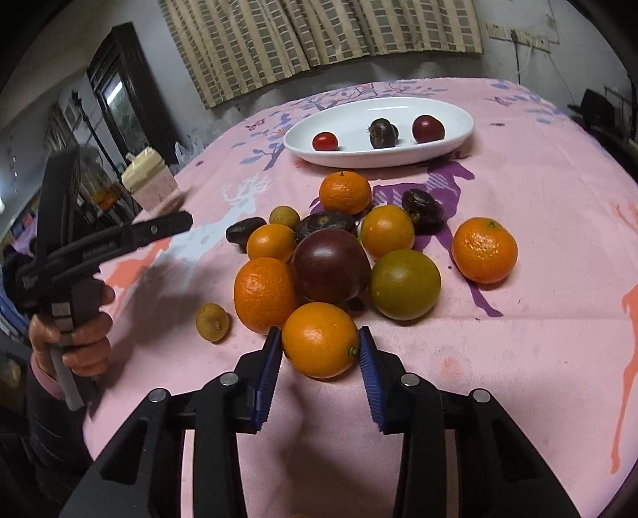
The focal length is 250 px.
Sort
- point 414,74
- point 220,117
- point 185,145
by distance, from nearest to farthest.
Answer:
point 414,74, point 220,117, point 185,145

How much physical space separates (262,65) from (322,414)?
125.8 centimetres

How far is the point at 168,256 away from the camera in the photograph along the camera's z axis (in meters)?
0.265

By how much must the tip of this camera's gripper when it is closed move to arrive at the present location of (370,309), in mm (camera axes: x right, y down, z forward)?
(29, -14, 14)

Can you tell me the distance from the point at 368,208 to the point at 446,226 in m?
0.070

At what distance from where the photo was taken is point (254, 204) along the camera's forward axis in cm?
27.3

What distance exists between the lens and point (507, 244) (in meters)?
0.109

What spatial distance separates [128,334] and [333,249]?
0.800ft

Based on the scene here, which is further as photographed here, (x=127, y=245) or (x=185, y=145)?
(x=185, y=145)

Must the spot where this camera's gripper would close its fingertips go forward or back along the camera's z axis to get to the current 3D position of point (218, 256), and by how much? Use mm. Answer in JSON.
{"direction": "forward", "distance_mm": 100}

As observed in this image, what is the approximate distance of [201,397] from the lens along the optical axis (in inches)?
2.57

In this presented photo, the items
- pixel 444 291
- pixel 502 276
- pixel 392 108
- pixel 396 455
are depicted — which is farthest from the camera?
pixel 392 108

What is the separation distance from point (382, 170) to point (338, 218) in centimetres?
10.2

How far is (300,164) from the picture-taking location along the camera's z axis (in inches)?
11.81

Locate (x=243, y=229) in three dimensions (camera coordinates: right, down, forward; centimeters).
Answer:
(-6.7, -3.7, 20.5)

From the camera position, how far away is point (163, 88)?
1.032 metres

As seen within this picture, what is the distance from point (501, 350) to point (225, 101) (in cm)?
154.9

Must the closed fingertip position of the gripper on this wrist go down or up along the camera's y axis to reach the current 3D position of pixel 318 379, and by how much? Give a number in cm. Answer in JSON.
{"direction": "down", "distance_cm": 2.1}

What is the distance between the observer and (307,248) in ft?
0.397

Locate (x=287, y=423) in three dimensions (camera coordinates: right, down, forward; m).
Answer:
(-0.017, 0.079, 0.109)

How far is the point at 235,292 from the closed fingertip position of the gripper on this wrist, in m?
0.056

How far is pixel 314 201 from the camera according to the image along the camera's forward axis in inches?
9.29

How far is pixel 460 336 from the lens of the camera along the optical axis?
4.41 inches

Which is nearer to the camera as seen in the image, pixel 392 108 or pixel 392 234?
pixel 392 234

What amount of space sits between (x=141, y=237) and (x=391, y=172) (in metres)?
0.231

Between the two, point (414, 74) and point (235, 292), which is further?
point (414, 74)

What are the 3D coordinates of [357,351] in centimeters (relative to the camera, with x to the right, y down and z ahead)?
(1.8, 3.8, 11.3)
